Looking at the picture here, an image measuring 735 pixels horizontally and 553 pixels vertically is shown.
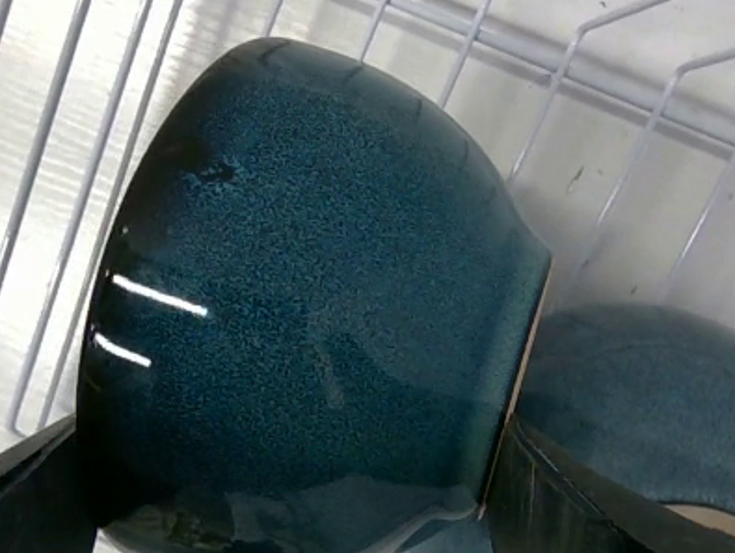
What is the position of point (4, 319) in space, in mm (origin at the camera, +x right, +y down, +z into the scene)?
(-145, 17, 282)

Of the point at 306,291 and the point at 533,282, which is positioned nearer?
the point at 306,291

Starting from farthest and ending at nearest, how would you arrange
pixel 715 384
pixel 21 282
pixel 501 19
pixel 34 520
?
1. pixel 21 282
2. pixel 501 19
3. pixel 715 384
4. pixel 34 520

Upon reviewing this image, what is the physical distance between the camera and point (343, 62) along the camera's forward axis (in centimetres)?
14.1

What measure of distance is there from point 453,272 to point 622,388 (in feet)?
0.298

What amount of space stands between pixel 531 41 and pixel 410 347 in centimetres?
16.8

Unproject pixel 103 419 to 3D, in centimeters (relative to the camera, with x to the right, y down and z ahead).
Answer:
(-4.3, 2.3, 11.4)

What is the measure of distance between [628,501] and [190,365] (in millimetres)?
65

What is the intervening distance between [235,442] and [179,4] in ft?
0.654

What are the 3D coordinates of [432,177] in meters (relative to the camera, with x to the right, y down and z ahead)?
(0.011, -0.017, 0.129)

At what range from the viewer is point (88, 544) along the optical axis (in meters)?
0.127

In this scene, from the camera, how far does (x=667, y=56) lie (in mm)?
249

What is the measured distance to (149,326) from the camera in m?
0.111

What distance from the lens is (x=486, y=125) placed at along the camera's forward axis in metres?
0.257

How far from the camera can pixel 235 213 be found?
0.115m

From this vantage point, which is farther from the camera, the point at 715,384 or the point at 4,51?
the point at 4,51

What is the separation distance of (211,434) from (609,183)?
18.7cm

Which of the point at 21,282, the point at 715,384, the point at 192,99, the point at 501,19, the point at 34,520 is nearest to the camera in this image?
the point at 34,520

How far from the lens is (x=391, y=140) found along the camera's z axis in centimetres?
12.8

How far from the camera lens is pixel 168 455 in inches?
4.40

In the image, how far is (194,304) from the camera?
11.1cm

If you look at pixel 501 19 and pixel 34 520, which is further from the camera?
pixel 501 19

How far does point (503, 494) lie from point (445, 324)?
0.032 meters
